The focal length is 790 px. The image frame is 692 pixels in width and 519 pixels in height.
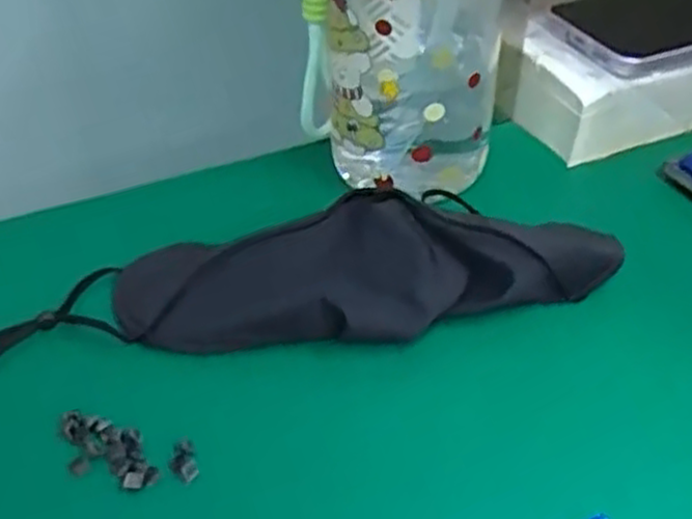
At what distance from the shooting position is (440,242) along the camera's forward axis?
1.141 ft

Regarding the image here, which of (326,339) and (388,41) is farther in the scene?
(388,41)

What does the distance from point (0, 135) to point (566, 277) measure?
1.451ft

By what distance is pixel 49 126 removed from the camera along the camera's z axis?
0.59 m

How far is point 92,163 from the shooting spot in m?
0.66

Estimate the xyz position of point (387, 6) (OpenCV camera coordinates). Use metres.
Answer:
(0.019, -0.114, 0.358)

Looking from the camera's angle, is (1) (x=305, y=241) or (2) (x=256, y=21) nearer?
(1) (x=305, y=241)

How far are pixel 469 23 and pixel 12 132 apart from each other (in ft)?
1.23

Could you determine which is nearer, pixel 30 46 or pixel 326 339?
pixel 326 339

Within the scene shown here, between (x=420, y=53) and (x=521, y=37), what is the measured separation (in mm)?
76

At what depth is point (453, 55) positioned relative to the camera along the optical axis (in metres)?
0.39

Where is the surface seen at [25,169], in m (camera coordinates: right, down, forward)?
(-0.261, -0.073, 0.640)

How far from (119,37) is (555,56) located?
0.887ft

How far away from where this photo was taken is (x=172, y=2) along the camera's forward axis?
494mm

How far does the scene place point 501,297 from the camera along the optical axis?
33.4 cm

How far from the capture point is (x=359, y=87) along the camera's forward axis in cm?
36.7

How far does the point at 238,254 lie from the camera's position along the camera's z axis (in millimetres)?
334

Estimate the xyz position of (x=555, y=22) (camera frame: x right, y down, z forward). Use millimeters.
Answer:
(118, -133, 451)

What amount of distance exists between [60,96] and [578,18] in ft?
1.15

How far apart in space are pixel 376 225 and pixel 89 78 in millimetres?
298

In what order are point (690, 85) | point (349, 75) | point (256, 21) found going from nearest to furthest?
point (349, 75) < point (690, 85) < point (256, 21)

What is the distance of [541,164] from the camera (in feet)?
1.41

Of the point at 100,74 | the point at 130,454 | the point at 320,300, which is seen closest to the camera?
the point at 130,454
